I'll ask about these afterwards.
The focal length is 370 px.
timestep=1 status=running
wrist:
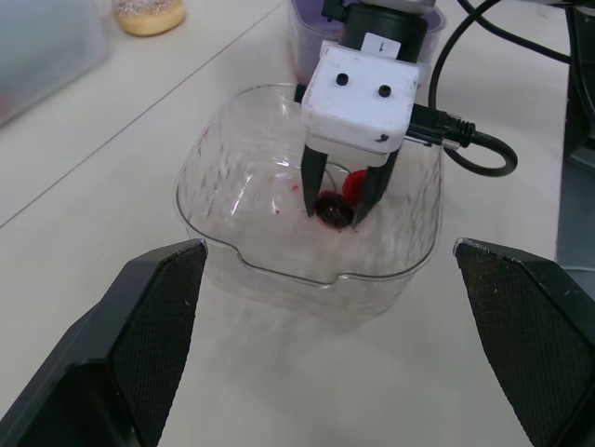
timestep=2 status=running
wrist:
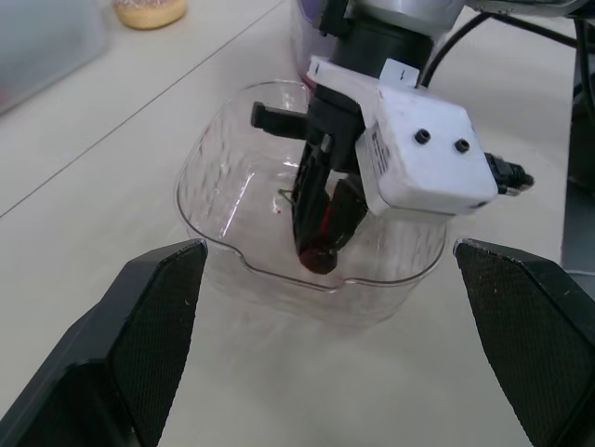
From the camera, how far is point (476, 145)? 13.1 centimeters
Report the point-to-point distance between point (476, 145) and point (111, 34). 46.1 centimeters
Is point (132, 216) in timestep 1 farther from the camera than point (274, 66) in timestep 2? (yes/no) no
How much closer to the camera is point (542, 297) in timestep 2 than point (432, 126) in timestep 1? 9.7 centimeters
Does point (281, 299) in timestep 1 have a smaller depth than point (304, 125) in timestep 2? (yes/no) no
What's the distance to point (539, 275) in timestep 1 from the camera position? 7.0 centimeters
